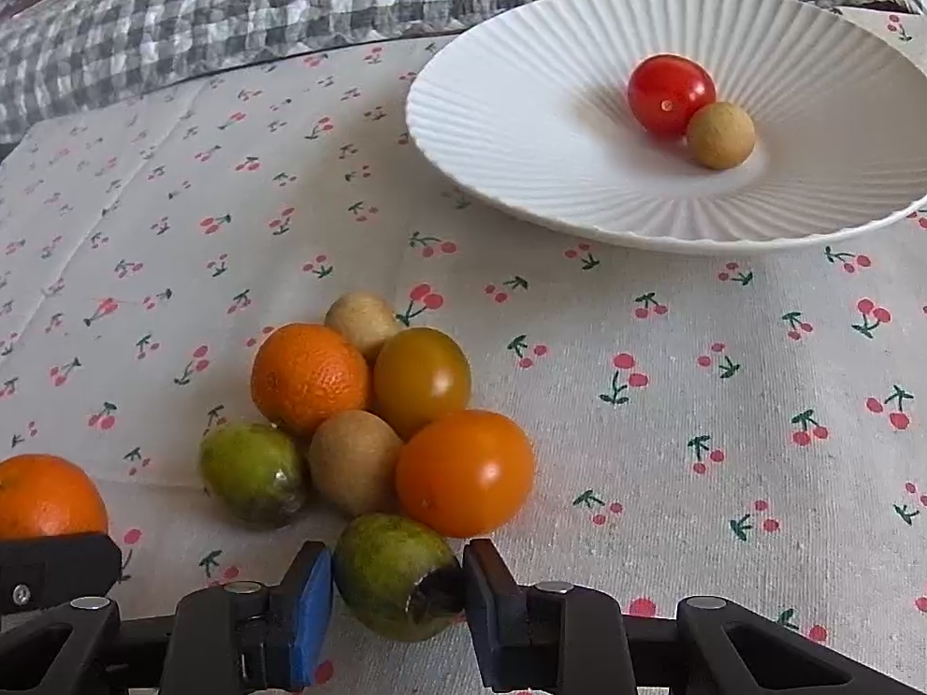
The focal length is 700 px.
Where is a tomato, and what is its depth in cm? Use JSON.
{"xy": [463, 479], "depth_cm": 16.7}
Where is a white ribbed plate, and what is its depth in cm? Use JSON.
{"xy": [520, 116], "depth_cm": 27.3}
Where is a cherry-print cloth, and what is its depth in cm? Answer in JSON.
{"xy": [884, 441], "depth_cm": 16.1}
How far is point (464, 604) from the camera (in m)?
0.13
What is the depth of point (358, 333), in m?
0.21
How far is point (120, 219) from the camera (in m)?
0.35
